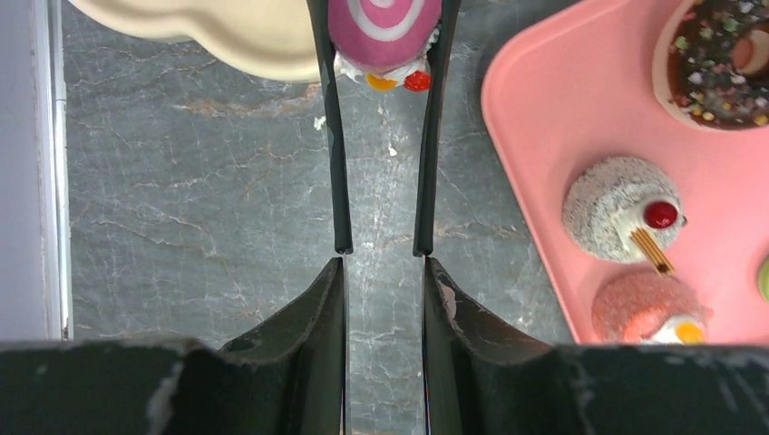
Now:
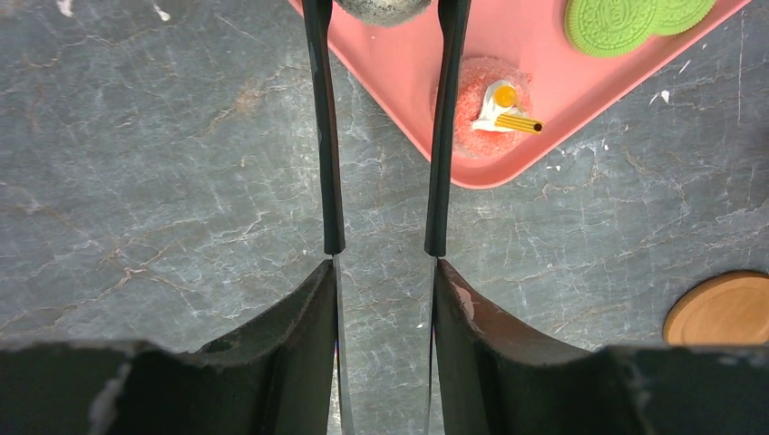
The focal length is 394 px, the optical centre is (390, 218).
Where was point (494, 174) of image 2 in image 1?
hidden
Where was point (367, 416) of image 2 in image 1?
out of view
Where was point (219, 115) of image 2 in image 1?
[400, 239]
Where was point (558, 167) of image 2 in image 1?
hidden
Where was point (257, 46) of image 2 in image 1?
[459, 199]
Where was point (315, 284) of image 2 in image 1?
on the gripper
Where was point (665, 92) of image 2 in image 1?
out of view
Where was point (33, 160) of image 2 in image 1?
[231, 220]
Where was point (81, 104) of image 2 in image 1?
[291, 193]
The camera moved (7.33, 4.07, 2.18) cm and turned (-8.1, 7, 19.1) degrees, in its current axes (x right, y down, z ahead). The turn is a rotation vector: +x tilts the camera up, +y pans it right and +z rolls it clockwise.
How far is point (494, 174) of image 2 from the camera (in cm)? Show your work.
Same point in image 1: hidden, so can't triangulate
Depth by eye ≈ 24.1 cm
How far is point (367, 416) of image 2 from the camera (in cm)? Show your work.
Same point in image 1: out of view, so can't triangulate
Depth by eye ≈ 34.8 cm
